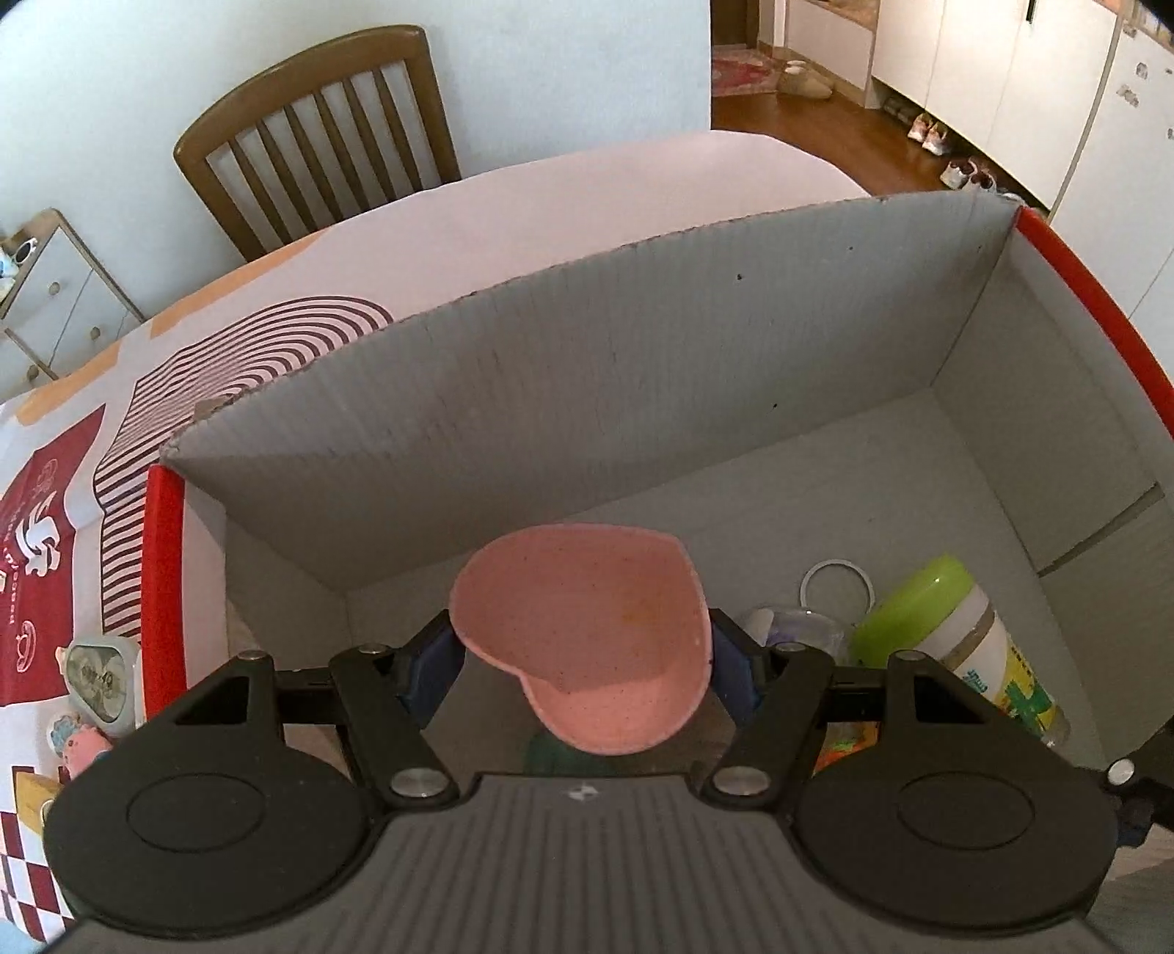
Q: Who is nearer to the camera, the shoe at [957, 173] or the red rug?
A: the shoe
